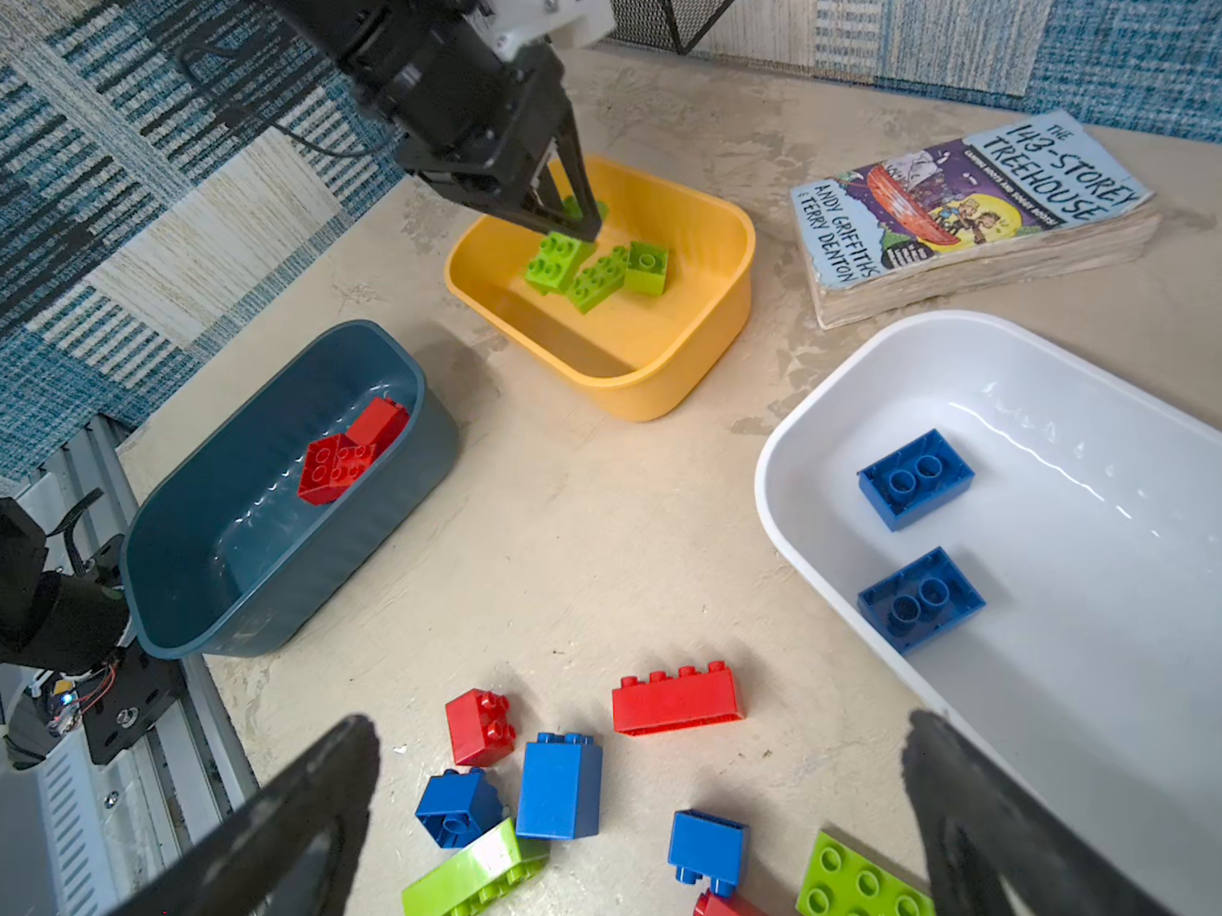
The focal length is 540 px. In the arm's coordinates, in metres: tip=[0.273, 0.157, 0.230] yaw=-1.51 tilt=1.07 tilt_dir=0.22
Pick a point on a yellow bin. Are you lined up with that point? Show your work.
Yellow bin: at (583, 345)
Spot straight below the gripper: (764, 807)
Offset right in the picture ~ -0.113 m
Offset up in the picture ~ 0.310 m
Picture right, in the arm's axes = (cos(yaw), sin(yaw)) = (cos(-1.51), sin(-1.51)) = (0.061, -0.998)
Picture up, in the arm's axes = (-sin(yaw), cos(yaw)) = (0.998, 0.061)
Move = offset right * picture right + offset up * picture up = -0.113 * (0.061, -0.998) + 0.310 * (0.998, 0.061) = (0.302, 0.132) m
Target = tip + move = (0.273, 0.157) + (0.302, 0.132) = (0.575, 0.289) m
Distance to move = sqrt(0.302**2 + 0.132**2) = 0.330 m
Lined up (within 0.02 m)? 0.330 >= 0.02, so no
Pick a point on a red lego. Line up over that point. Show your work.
Red lego: at (663, 703)
Spot straight below the gripper: (764, 807)
Offset right in the picture ~ -0.044 m
Offset up in the picture ~ 0.042 m
Picture right, in the arm's axes = (cos(yaw), sin(yaw)) = (cos(-1.51), sin(-1.51)) = (0.061, -0.998)
Picture up, in the arm's axes = (-sin(yaw), cos(yaw)) = (0.998, 0.061)
Move = offset right * picture right + offset up * picture up = -0.044 * (0.061, -0.998) + 0.042 * (0.998, 0.061) = (0.039, 0.046) m
Target = tip + move = (0.273, 0.157) + (0.039, 0.046) = (0.312, 0.203) m
Distance to move = sqrt(0.039**2 + 0.046**2) = 0.060 m
Lined up to begin with (within 0.02 m)? 0.060 >= 0.02, so no
